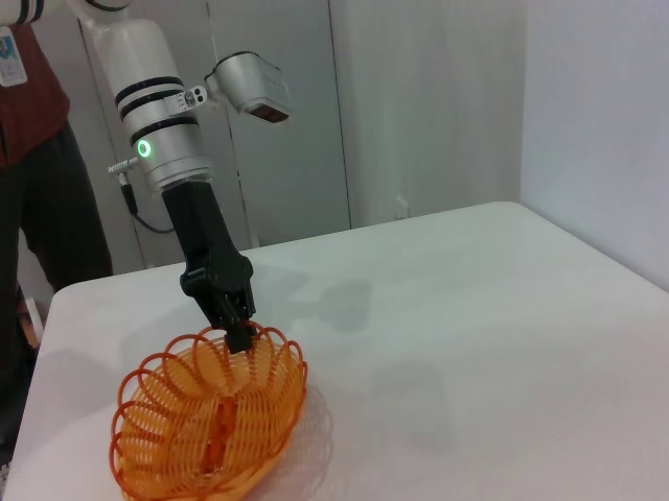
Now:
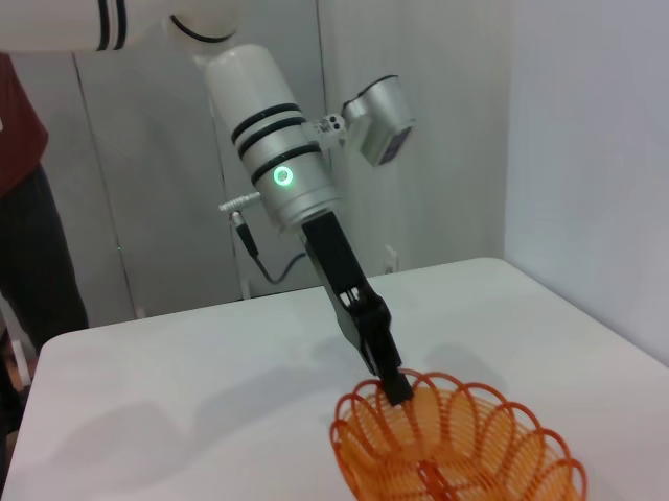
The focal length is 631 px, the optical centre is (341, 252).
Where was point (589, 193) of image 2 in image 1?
[609, 127]
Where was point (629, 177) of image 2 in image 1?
[653, 108]
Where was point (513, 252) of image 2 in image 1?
[529, 193]
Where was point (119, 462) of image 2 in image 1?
hidden
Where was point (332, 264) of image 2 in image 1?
moved
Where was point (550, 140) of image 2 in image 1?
[568, 72]
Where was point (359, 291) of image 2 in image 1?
moved
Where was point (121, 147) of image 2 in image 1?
hidden
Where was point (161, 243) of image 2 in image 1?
hidden
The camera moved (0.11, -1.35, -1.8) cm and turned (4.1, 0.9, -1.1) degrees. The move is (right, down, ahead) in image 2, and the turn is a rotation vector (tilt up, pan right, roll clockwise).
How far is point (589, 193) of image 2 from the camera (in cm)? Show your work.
Same point in image 1: (609, 127)
Lens distortion: small
Without the rotation = (609, 127) rotated by (-4.1, -0.9, 1.1) degrees = (596, 179)
Disparity in y = 179 − 193 = -14 px
Pixels from centre = 179 − 252 = -73 px
Depth = (focal length × move down − pixels from centre × move ahead) ÷ disparity = (631 × (-1.35) − (-73) × (-1.8)) ÷ (-14) = (-851.85 − 131.4) ÷ (-14) = -983.25 ÷ (-14) = 70.2 cm
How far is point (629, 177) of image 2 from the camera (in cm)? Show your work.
Same point in image 1: (653, 108)
Lens distortion: small
Without the rotation = (653, 108) rotated by (-4.1, -0.9, 1.1) degrees = (639, 161)
Disparity in y = 161 − 177 = -16 px
Pixels from centre = 161 − 252 = -91 px
Depth = (focal length × move down − pixels from centre × move ahead) ÷ disparity = (631 × (-1.35) − (-91) × (-1.8)) ÷ (-16) = (-851.85 − 163.8) ÷ (-16) = -1015.65 ÷ (-16) = 63.5 cm
